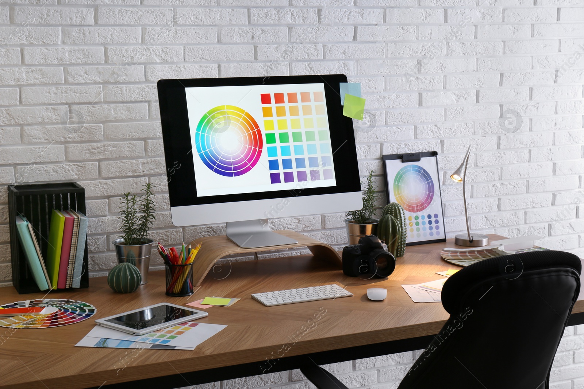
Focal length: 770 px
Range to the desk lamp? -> 2.6 metres
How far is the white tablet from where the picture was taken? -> 1.9 metres
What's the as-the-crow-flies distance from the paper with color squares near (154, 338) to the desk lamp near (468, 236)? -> 1.2 metres
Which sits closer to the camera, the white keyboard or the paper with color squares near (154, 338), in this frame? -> the paper with color squares
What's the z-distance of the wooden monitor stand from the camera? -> 2.2 metres
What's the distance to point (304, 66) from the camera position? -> 2.5 metres
